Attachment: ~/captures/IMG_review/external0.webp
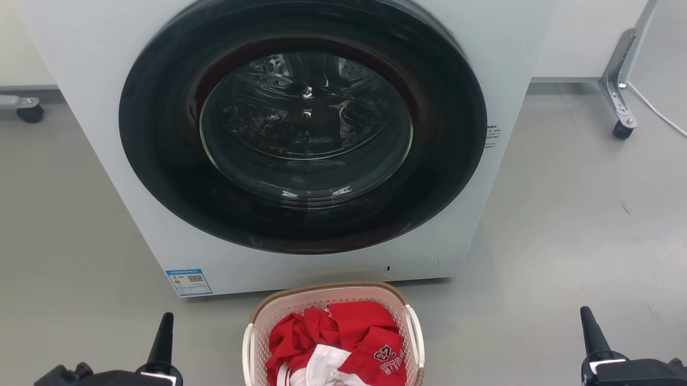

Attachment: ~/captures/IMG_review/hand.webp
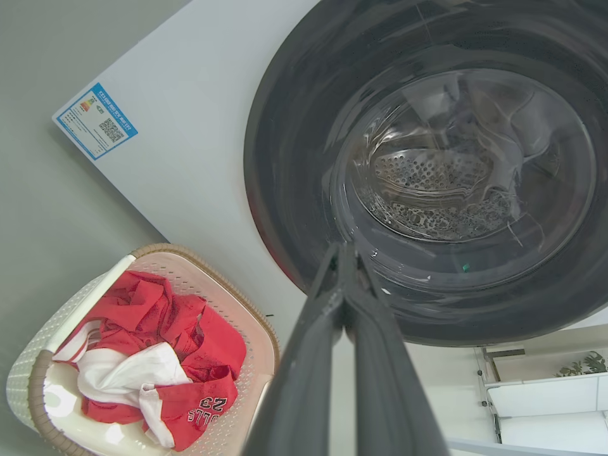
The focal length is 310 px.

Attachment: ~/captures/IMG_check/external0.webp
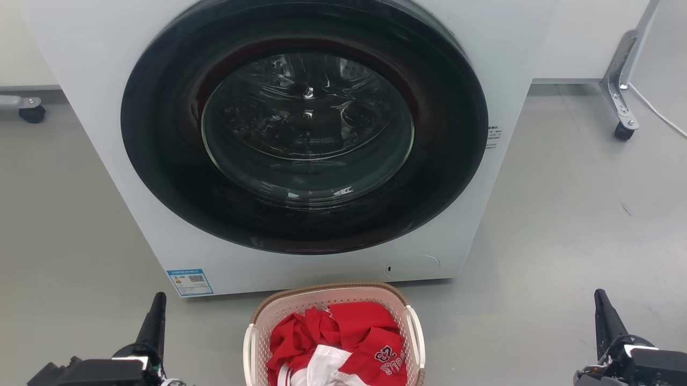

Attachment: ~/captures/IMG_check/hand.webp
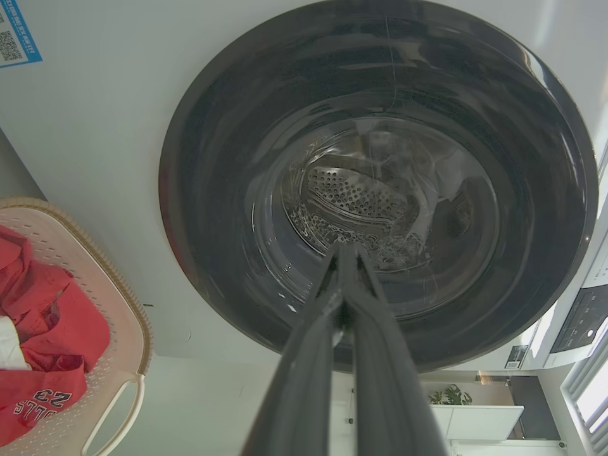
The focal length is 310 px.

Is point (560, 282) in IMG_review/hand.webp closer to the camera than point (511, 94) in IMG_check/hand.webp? no
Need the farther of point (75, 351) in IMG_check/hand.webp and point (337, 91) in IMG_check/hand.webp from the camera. point (75, 351) in IMG_check/hand.webp
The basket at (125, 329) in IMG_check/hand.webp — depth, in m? 0.449
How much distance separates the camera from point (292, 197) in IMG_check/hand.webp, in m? 0.398
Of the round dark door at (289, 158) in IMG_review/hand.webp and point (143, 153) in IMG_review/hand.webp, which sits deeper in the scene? point (143, 153) in IMG_review/hand.webp
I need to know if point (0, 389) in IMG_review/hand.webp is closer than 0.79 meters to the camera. yes
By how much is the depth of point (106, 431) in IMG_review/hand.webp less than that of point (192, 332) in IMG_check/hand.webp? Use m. 0.175
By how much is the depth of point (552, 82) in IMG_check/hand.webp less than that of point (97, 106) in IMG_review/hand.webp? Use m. 0.179
